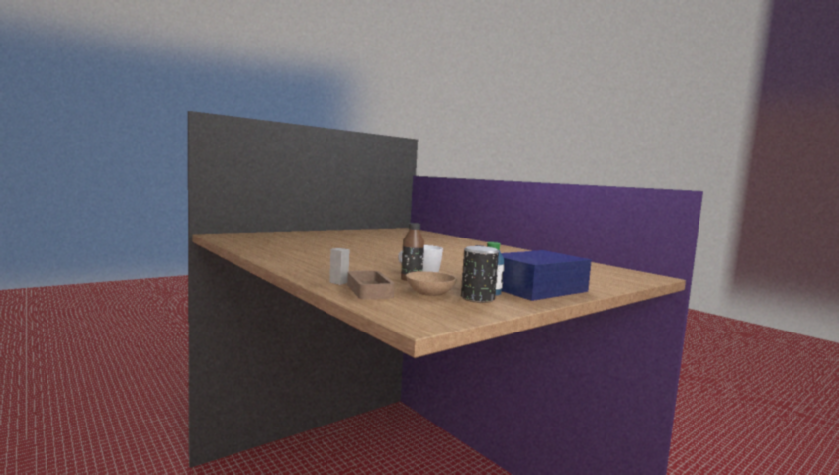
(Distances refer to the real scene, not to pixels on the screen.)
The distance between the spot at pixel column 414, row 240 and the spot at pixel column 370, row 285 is 22 cm.
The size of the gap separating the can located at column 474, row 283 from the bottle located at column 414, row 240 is 15 cm.
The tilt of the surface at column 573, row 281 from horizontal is 90°.
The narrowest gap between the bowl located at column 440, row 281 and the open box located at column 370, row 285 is 4 cm.
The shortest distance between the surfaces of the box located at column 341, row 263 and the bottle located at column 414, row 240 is 14 cm.
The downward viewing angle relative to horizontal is 7°.
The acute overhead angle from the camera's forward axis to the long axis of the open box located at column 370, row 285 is 20°.
